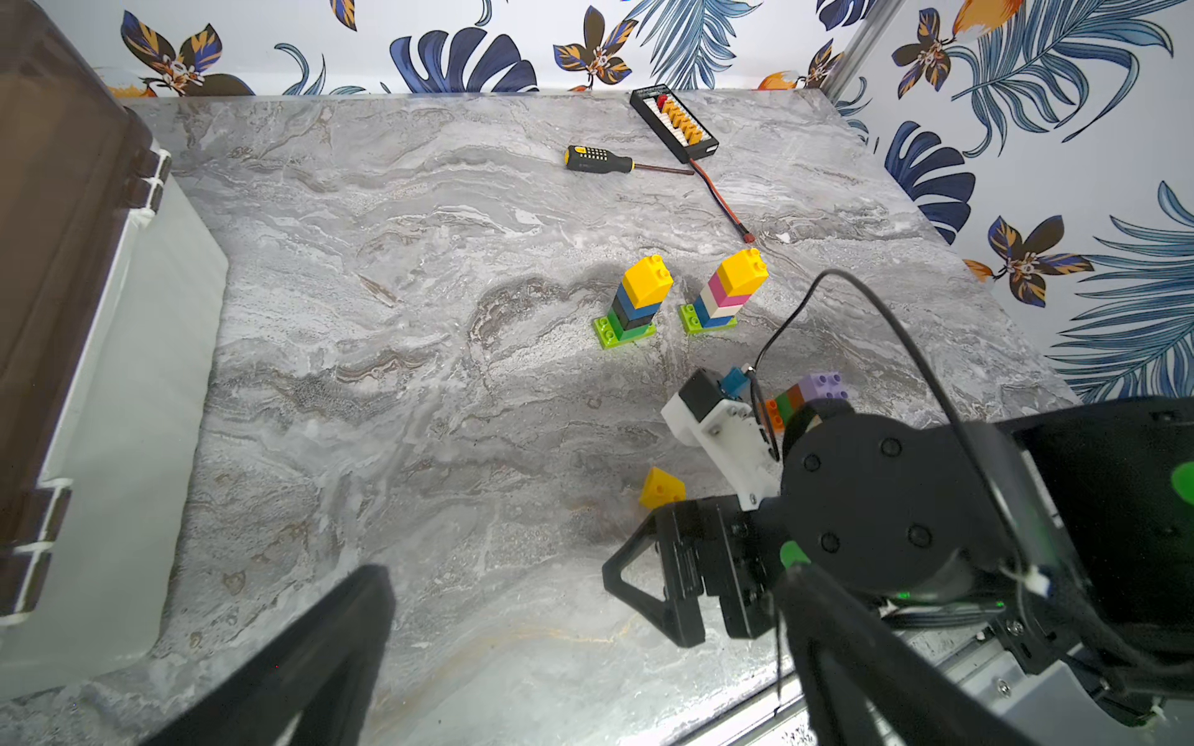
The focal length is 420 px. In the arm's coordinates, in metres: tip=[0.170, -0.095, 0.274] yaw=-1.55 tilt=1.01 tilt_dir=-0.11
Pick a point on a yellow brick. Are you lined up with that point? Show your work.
Yellow brick: at (648, 278)
Spot straight below the gripper: (517, 607)
Gap right in the picture: about 0.093 m
Gap up in the picture: about 0.244 m
Picture right, in the arm's axes = (cos(yaw), sin(yaw)) = (cos(-1.55), sin(-1.55)) = (0.021, -1.000)
Picture up, in the arm's axes = (-sin(yaw), cos(yaw)) = (1.000, 0.021)
Move = gap right * picture right + gap up * picture up = 0.093 * (0.021, -1.000) + 0.244 * (1.000, 0.021) = (0.246, -0.088) m
New position = tip + move = (0.170, -0.095) + (0.246, -0.088) = (0.416, -0.183) m
Length of the move = sqrt(0.246^2 + (-0.088)^2) = 0.261 m
Lined up (within 0.02 m)? 0.261 >= 0.02, so no
